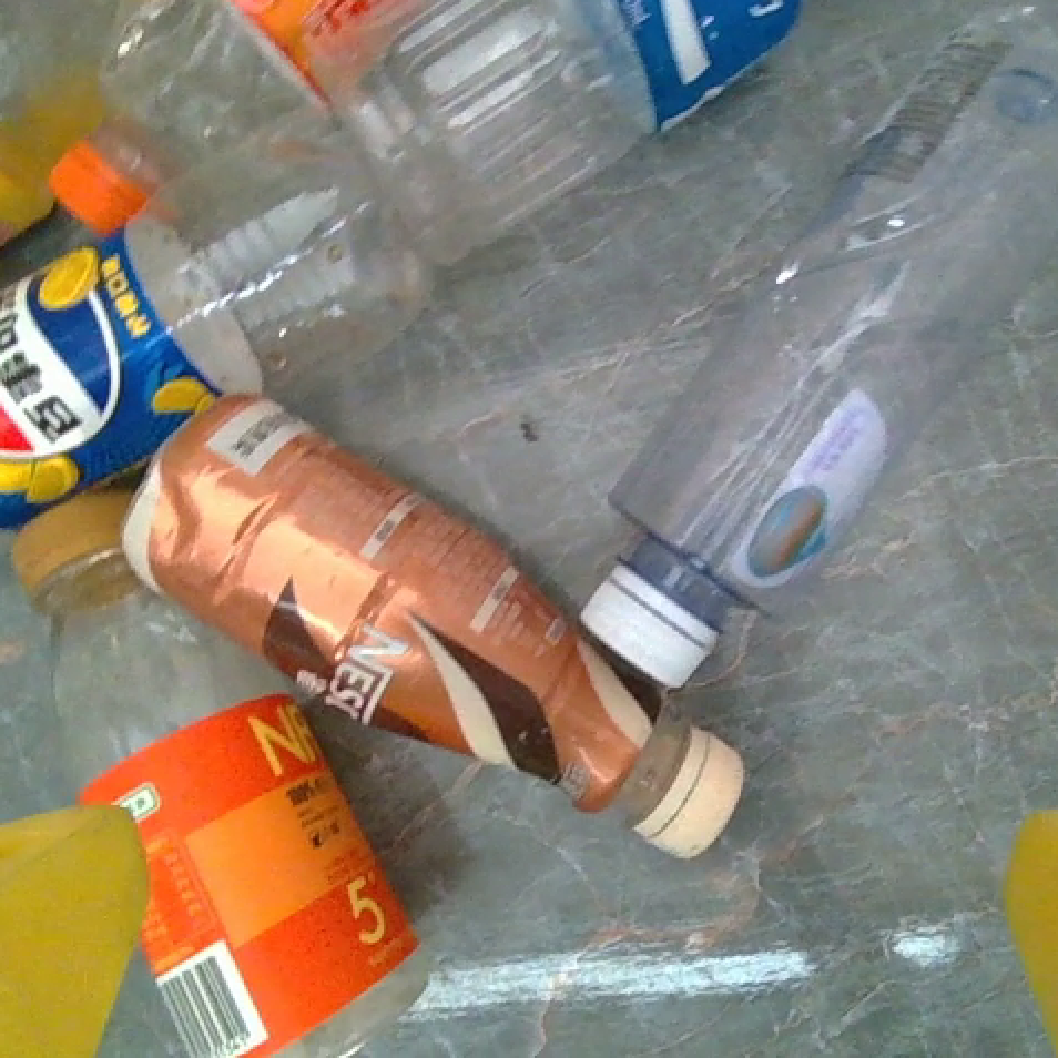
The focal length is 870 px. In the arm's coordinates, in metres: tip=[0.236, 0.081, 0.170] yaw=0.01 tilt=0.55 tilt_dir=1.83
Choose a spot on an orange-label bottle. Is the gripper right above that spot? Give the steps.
Orange-label bottle: pixel (276, 919)
Spot straight below the gripper: (648, 698)
Offset right in the image ≈ -0.084 m
Offset up in the image ≈ -0.049 m
Image right, in the arm's axes = (cos(yaw), sin(yaw)) = (cos(0.01), sin(0.01)) = (1.000, 0.010)
Image up, in the arm's axes = (-sin(yaw), cos(yaw)) = (-0.010, 1.000)
Move = offset right * image right + offset up * image up = -0.084 * (1.000, 0.010) + (-0.049) * (-0.010, 1.000) = (-0.084, -0.050) m
Goal = tip + move = (0.236, 0.081) + (-0.084, -0.050) = (0.152, 0.031) m
Length of the move = sqrt((-0.084)^2 + (-0.050)^2) = 0.098 m
Lined up (within 0.02 m)? 0.098 >= 0.02, so no
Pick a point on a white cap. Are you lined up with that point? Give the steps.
White cap: pixel (631, 613)
Spot straight below the gripper: (648, 698)
Offset right in the image ≈ -0.004 m
Offset up in the image ≈ 0.022 m
Image right, in the arm's axes = (cos(yaw), sin(yaw)) = (cos(0.01), sin(0.01)) = (1.000, 0.010)
Image up, in the arm's axes = (-sin(yaw), cos(yaw)) = (-0.010, 1.000)
Move = offset right * image right + offset up * image up = -0.004 * (1.000, 0.010) + 0.022 * (-0.010, 1.000) = (-0.004, 0.022) m
Goal = tip + move = (0.236, 0.081) + (-0.004, 0.022) = (0.232, 0.103) m
Length of the move = sqrt((-0.004)^2 + 0.022^2) = 0.022 m
Lined up (within 0.02 m)? 0.022 >= 0.02, so no
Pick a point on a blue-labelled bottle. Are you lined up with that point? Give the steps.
Blue-labelled bottle: pixel (954, 198)
Spot straight below the gripper: (648, 698)
Offset right in the image ≈ 0.073 m
Offset up in the image ≈ 0.117 m
Image right, in the arm's axes = (cos(yaw), sin(yaw)) = (cos(0.01), sin(0.01)) = (1.000, 0.010)
Image up, in the arm's axes = (-sin(yaw), cos(yaw)) = (-0.010, 1.000)
Move = offset right * image right + offset up * image up = 0.073 * (1.000, 0.010) + 0.117 * (-0.010, 1.000) = (0.072, 0.118) m
Goal = tip + move = (0.236, 0.081) + (0.072, 0.118) = (0.308, 0.199) m
Length of the move = sqrt(0.072^2 + 0.118^2) = 0.138 m
Lined up (within 0.02 m)? 0.138 >= 0.02, so no
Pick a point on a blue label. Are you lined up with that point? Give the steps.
Blue label: pixel (58, 384)
Spot straight below the gripper: (648, 698)
Offset right in the image ≈ -0.144 m
Offset up in the image ≈ 0.078 m
Image right, in the arm's axes = (cos(yaw), sin(yaw)) = (cos(0.01), sin(0.01)) = (1.000, 0.010)
Image up, in the arm's axes = (-sin(yaw), cos(yaw)) = (-0.010, 1.000)
Move = offset right * image right + offset up * image up = -0.144 * (1.000, 0.010) + 0.078 * (-0.010, 1.000) = (-0.145, 0.077) m
Goal = tip + move = (0.236, 0.081) + (-0.145, 0.077) = (0.091, 0.158) m
Length of the move = sqrt((-0.145)^2 + 0.077^2) = 0.164 m
Lined up (within 0.02 m)? 0.164 >= 0.02, so no
